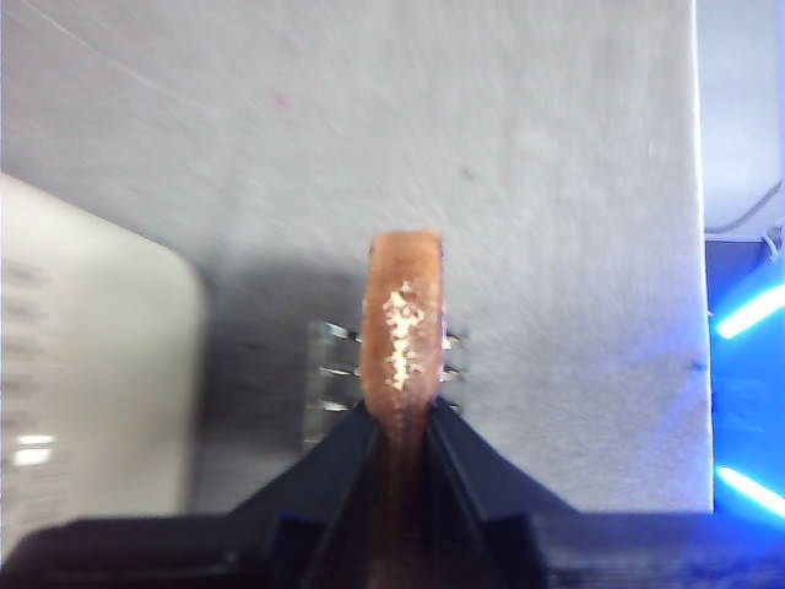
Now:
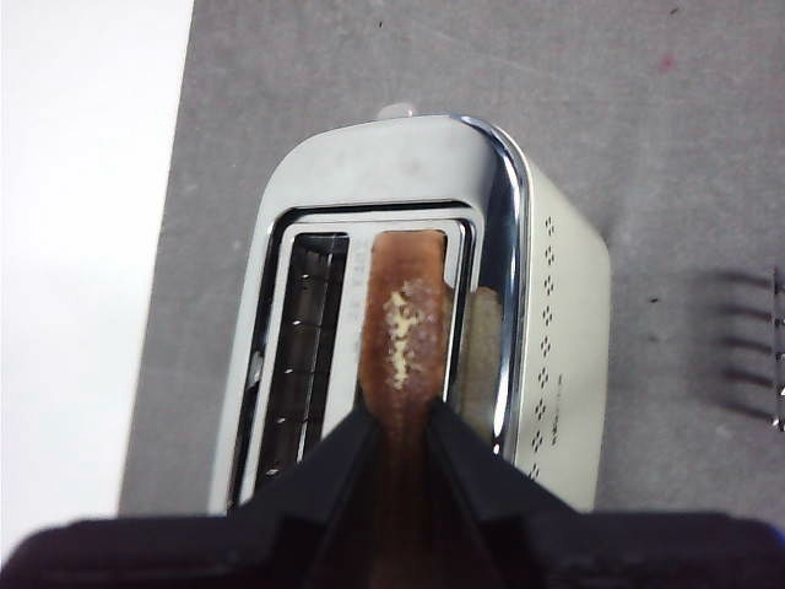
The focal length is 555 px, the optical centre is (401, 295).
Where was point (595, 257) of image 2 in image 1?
[161, 300]
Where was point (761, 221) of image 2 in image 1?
[345, 270]
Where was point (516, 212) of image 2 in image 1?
out of view
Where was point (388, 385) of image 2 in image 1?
moved
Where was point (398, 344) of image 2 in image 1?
moved
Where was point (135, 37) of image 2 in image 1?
out of view
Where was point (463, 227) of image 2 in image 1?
out of view
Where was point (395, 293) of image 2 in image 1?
moved
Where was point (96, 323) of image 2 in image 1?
out of view
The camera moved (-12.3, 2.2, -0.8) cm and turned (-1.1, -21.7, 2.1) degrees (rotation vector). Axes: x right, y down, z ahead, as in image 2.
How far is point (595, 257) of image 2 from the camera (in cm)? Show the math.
In image 1: (161, 300)
Lens distortion: small
With the camera's turn undone = (161, 300) rotated by (1.1, 21.7, -2.1) degrees = (385, 294)
Shift in x = 385 − 595 = -210 px
Pixels from centre = 385 − 401 = -16 px
Depth = (focal length × move right − pixels from centre × move ahead) ÷ shift = (555 × (-12.3) − (-16) × (-0.8)) ÷ (-210) = (-6826.5 − 12.8) ÷ (-210) = -6839.3 ÷ (-210) = 32.6 cm
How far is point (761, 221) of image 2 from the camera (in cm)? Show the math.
In image 1: (345, 270)
Lens distortion: small
With the camera's turn undone = (345, 270) rotated by (1.1, 21.7, -2.1) degrees = (558, 256)
Shift in x = 558 − 761 = -203 px
Pixels from centre = 558 − 401 = 157 px
Depth = (focal length × move right − pixels from centre × move ahead) ÷ shift = (555 × (-12.3) − 157 × (-0.8)) ÷ (-203) = (-6826.5 − (-125.6)) ÷ (-203) = -6700.9 ÷ (-203) = 33.0 cm
